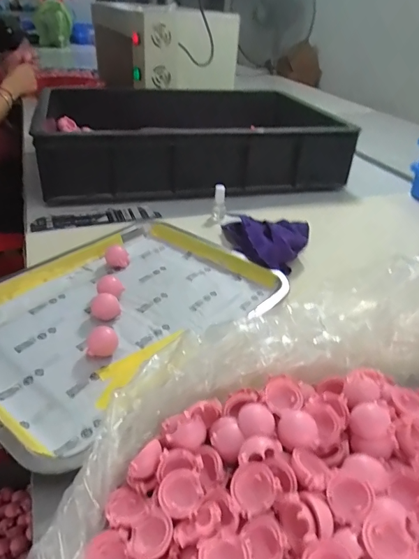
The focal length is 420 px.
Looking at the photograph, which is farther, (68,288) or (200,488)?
(68,288)

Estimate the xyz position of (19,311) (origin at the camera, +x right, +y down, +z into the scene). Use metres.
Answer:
(-0.210, 0.036, 0.461)

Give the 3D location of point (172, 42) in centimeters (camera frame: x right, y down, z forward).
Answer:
(-9.2, -59.6, 104.6)

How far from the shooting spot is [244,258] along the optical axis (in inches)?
22.09

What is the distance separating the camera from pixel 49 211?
0.69m

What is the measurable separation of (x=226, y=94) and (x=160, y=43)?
0.738ft

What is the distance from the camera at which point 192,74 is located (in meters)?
1.08

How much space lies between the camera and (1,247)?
3.767ft

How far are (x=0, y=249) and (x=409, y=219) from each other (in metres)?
1.03

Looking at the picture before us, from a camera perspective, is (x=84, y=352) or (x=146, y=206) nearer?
(x=84, y=352)

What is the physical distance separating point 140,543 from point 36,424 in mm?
141

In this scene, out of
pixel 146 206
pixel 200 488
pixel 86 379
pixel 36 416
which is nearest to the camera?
pixel 200 488

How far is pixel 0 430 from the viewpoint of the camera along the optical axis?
1.041 ft

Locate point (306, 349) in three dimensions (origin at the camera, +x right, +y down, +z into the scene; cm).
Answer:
(8.2, 5.9, 35.4)

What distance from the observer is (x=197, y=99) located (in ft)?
3.32

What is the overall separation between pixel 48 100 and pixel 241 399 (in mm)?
810

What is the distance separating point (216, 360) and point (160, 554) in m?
0.14

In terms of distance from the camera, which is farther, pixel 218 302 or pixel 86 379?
pixel 218 302

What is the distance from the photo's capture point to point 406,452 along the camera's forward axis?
0.30 metres

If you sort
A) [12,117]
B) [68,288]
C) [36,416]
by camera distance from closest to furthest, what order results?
[36,416] → [68,288] → [12,117]

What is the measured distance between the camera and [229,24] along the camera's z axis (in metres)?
1.09

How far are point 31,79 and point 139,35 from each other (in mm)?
328

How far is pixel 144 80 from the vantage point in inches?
43.07
